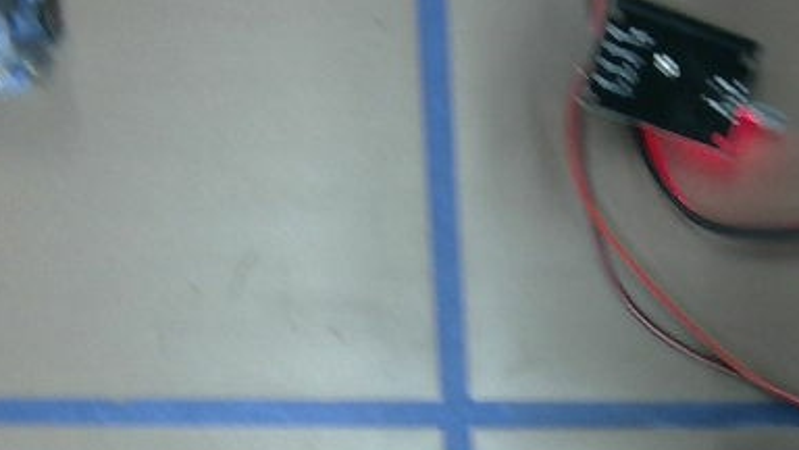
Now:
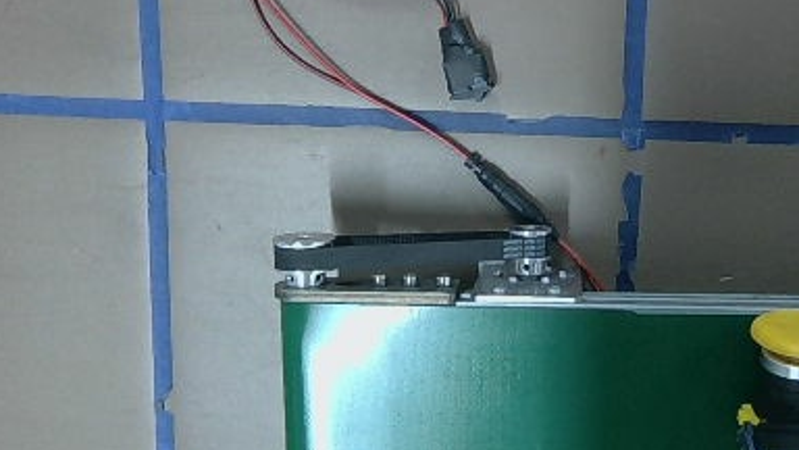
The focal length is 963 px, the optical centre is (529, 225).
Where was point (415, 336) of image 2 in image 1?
out of view
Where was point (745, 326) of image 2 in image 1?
out of view
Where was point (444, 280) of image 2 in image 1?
out of view
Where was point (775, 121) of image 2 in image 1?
out of view
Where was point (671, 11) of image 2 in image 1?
out of view
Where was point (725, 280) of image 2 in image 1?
out of view
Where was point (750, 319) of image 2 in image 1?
out of view
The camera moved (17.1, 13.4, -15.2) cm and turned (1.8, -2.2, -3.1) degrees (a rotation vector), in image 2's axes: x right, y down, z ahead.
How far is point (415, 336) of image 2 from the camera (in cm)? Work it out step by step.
Same point in image 1: out of view, so can't triangulate
Estimated depth ≈ 42.3 cm
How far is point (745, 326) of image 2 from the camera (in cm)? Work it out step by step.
Same point in image 1: out of view, so can't triangulate
Estimated depth ≈ 41.7 cm
